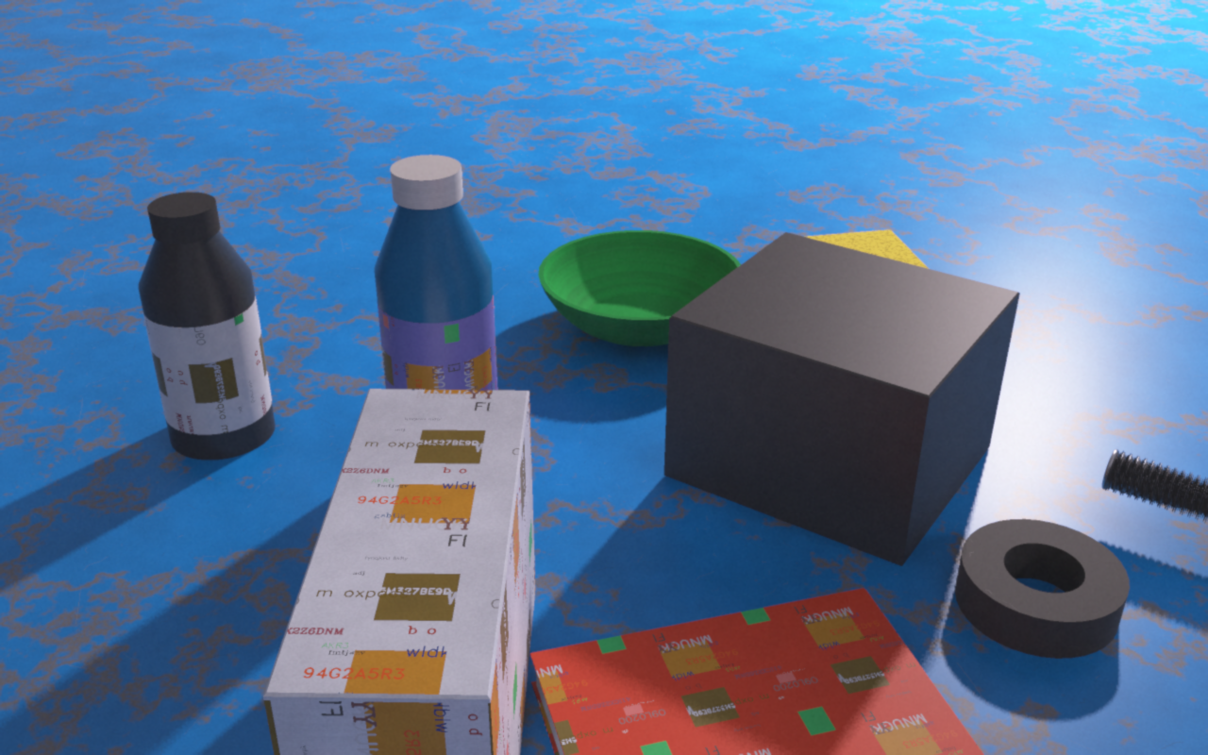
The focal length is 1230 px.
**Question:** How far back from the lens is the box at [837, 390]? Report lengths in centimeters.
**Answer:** 51.2 centimeters.

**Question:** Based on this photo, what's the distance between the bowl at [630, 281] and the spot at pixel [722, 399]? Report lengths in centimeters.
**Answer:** 21.7 centimeters.

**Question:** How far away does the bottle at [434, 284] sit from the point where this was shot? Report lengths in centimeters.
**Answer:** 52.4 centimeters.

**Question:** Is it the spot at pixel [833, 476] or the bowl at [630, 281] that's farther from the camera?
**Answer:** The bowl at [630, 281].

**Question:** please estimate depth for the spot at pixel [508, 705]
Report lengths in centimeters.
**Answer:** 38.8 centimeters.

